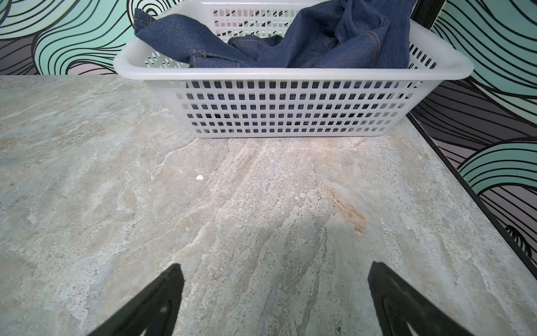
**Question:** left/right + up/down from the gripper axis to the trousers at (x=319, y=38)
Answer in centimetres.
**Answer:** right: 6.8 cm, then up: 12.3 cm

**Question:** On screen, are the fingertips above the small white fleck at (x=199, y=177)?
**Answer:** no

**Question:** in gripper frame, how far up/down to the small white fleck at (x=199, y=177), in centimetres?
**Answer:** down: 2.1 cm

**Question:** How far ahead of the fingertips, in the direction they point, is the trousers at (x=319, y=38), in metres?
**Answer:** 0.276 m

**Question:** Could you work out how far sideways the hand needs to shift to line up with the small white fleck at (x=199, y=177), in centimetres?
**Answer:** left: 8.8 cm

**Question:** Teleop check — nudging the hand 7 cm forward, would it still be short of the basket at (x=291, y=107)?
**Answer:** yes

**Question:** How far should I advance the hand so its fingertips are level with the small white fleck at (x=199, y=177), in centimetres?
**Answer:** 12.9 cm

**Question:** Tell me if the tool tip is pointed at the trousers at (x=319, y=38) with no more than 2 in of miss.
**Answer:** no

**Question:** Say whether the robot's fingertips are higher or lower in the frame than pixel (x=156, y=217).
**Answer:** lower

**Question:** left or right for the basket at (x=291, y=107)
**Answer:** right

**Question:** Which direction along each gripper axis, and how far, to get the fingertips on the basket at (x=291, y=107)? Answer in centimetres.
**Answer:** right: 1.9 cm, then up: 4.8 cm, then forward: 15.5 cm

